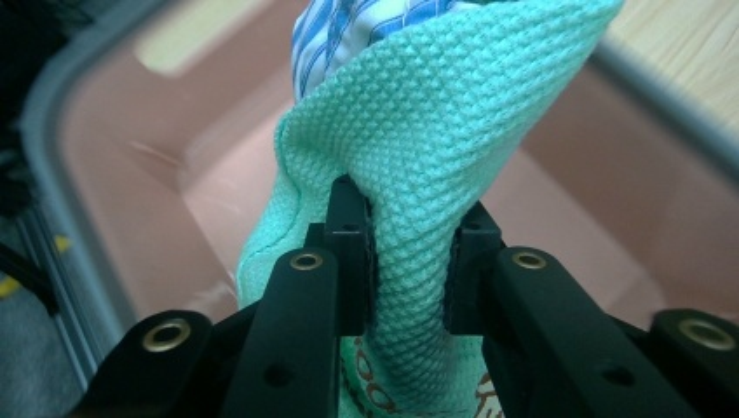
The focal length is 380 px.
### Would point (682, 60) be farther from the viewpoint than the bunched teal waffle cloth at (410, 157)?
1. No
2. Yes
2

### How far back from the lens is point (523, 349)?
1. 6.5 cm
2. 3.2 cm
1

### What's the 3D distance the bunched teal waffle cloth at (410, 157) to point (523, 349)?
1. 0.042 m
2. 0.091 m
1

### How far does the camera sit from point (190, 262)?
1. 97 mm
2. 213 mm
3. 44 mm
2

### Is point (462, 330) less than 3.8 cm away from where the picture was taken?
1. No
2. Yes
1

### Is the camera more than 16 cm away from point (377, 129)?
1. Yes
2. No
2

